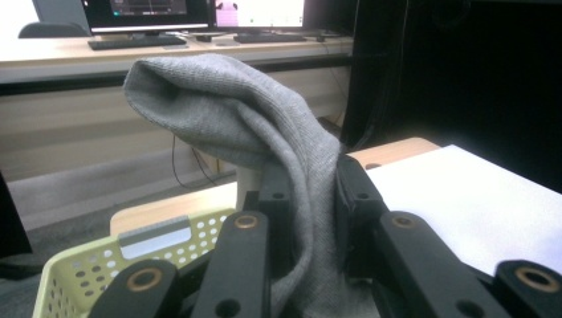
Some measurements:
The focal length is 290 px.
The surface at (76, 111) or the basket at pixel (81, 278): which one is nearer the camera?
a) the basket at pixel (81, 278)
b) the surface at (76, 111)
a
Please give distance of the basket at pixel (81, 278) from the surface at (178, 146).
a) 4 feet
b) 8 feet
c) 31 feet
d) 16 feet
a
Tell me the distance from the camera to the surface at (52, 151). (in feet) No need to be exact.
4 feet
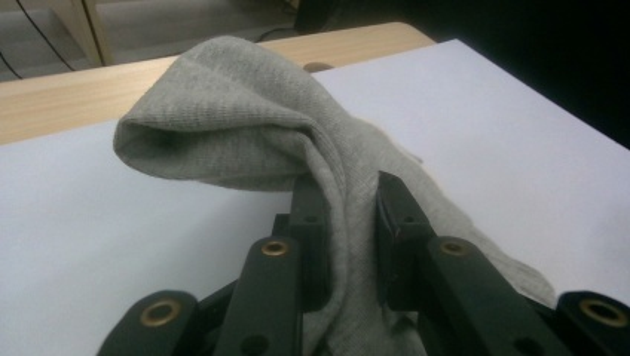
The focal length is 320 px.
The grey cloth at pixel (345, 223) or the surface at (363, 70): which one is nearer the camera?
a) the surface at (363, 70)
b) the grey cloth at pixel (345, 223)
b
